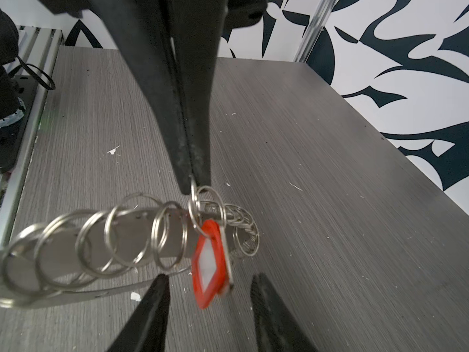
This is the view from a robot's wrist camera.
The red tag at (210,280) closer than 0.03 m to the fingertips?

yes

